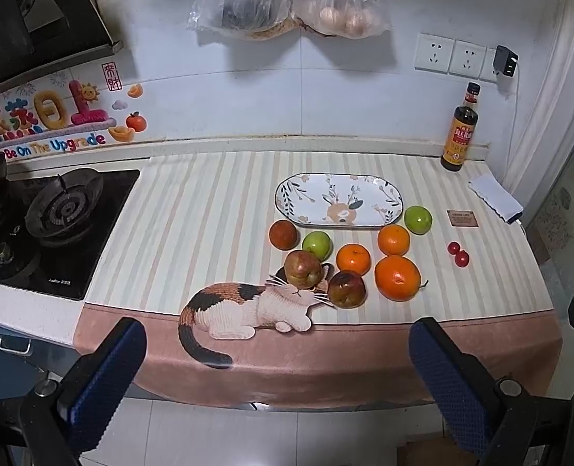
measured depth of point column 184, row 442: 0.973 meters
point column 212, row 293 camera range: 0.553 meters
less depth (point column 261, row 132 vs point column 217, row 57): point column 217, row 57
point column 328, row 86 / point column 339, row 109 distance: 0.068 meters
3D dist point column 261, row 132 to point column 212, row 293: 0.435 meters
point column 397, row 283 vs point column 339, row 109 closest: point column 397, row 283
